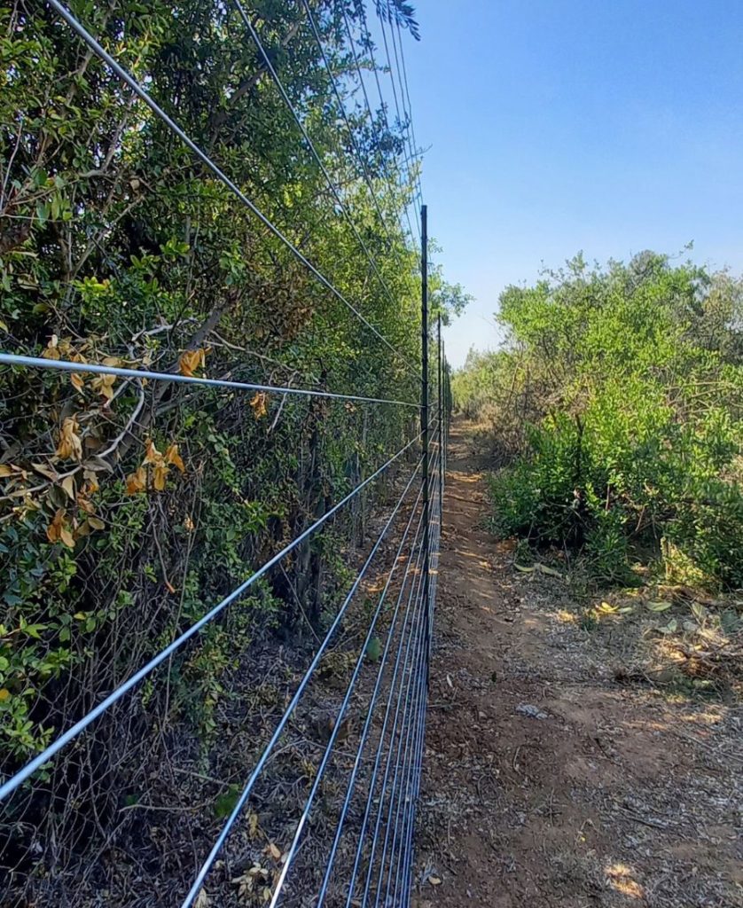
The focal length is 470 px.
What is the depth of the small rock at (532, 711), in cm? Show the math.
Endpoints: (516, 707), (547, 715)
Actual size ≈ 17.8 cm
Apparent size = √((547 − 516)² + (715 − 707)²) = 32 px
Depth = focal length × actual size ÷ apparent size = 470 × 17.8 ÷ 32 = 261.4 cm
